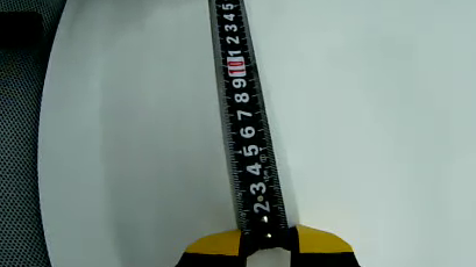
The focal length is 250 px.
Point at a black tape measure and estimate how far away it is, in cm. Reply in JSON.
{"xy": [257, 193], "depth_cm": 11.3}
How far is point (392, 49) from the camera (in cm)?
15.5
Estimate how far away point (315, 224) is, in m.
0.12
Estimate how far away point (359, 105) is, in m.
0.14
